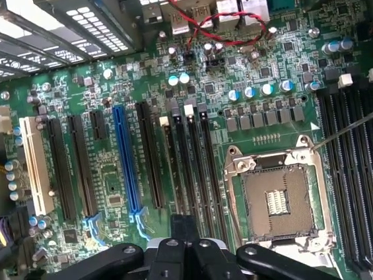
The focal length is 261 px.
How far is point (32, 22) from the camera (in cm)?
13.9
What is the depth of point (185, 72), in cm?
21.9
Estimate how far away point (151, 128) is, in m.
0.22
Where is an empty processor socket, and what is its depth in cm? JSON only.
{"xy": [277, 200], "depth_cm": 21.1}
